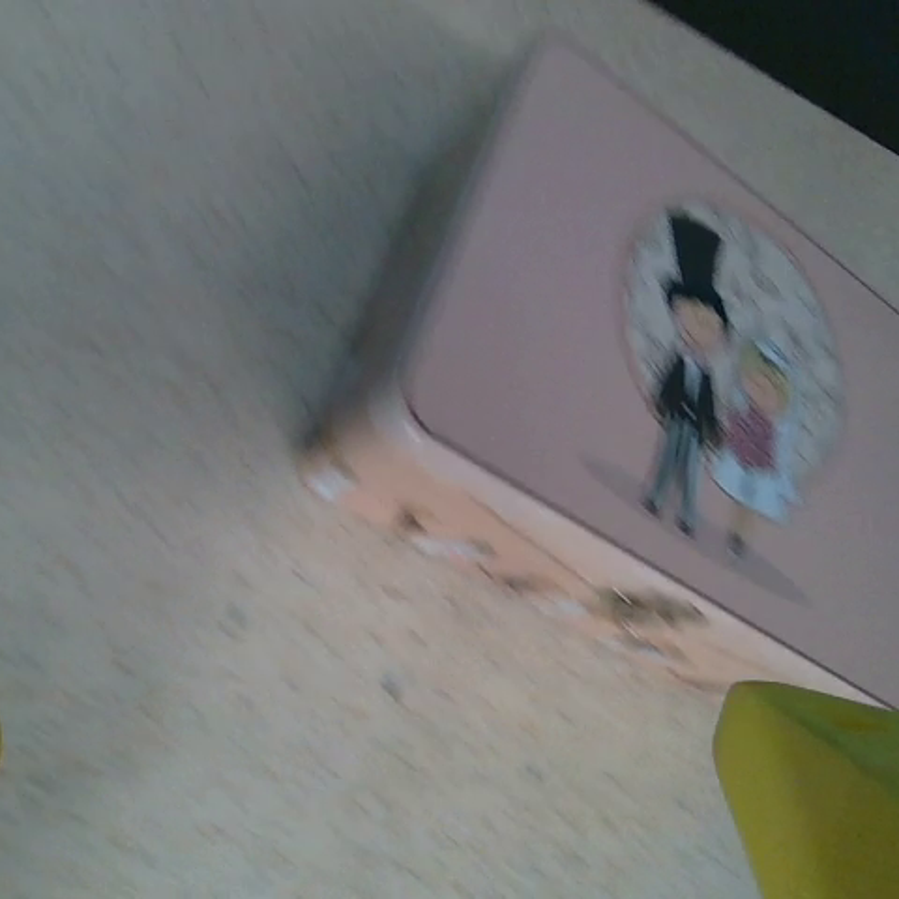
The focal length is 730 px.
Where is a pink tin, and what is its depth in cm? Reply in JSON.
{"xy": [626, 401], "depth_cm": 23.6}
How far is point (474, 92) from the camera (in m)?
0.364
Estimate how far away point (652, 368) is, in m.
0.245
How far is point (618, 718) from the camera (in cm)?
31.0
